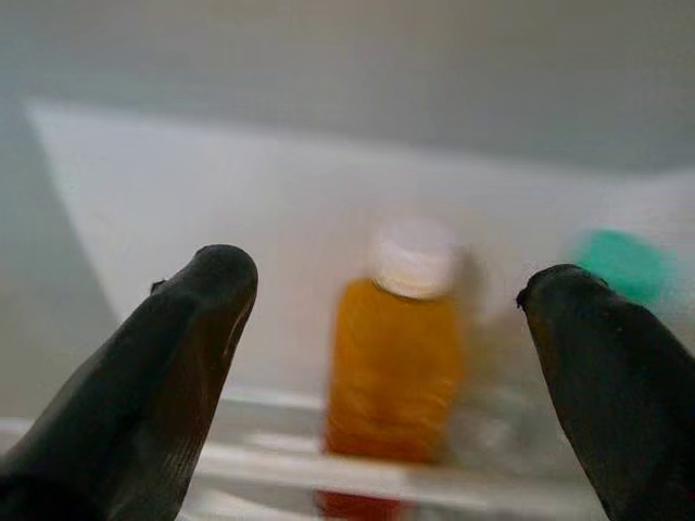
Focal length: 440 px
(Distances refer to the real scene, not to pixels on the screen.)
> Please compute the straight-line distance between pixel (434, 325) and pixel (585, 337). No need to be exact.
3 in
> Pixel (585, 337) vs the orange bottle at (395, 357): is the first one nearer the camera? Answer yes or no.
yes
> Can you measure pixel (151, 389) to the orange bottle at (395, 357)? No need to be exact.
4 in
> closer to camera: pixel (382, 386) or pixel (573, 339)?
pixel (573, 339)
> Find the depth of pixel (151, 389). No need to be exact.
2 in
